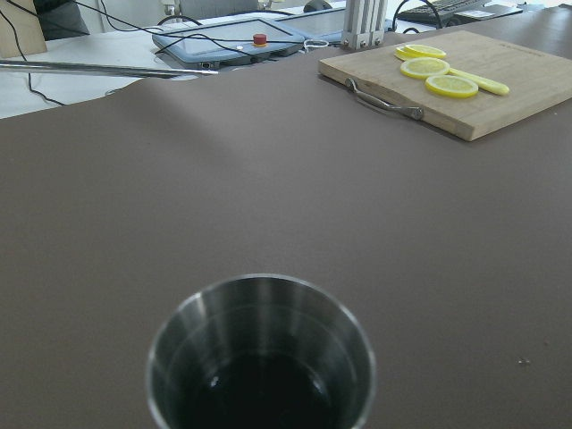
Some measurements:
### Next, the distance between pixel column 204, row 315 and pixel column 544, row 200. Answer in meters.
0.34 m.

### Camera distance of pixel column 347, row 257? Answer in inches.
11 in.

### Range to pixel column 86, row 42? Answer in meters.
1.00 m.

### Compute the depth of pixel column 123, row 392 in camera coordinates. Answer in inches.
8 in.

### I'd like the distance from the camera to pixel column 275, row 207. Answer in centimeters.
32 cm.

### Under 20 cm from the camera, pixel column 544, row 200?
No.

